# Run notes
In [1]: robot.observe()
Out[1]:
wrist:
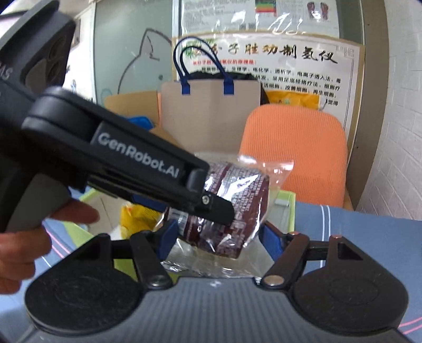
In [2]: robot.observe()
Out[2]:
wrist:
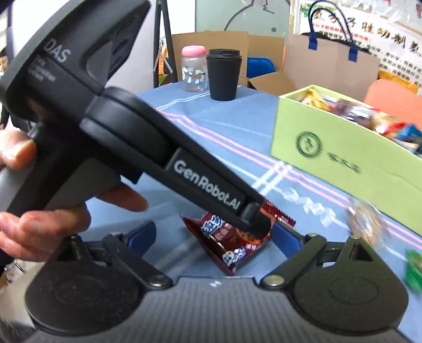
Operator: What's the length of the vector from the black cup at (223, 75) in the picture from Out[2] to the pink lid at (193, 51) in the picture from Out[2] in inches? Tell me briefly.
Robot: Around 5.2 inches, point to point.
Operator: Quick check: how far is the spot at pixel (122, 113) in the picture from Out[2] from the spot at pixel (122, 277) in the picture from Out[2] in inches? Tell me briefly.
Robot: 2.2 inches or so.
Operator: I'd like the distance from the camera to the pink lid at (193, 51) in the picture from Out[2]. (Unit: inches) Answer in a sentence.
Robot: The pink lid at (193, 51) in the picture from Out[2] sits about 17.8 inches away.
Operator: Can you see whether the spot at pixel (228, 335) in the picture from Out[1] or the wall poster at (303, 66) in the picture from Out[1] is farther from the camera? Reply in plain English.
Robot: Probably the wall poster at (303, 66) in the picture from Out[1].
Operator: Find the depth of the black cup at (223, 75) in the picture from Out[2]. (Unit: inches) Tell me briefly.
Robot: Around 16.5 inches.
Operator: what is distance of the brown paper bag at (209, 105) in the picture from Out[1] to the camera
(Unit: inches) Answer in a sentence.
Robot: The depth is 29.3 inches.
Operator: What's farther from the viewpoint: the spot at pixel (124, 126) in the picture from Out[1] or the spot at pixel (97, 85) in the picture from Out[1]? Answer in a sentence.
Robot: I'd go with the spot at pixel (97, 85) in the picture from Out[1].
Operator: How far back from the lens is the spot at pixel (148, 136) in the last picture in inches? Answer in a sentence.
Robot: It's roughly 2.6 inches from the lens.
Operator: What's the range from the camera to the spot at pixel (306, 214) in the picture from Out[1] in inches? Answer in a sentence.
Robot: The depth is 13.3 inches.
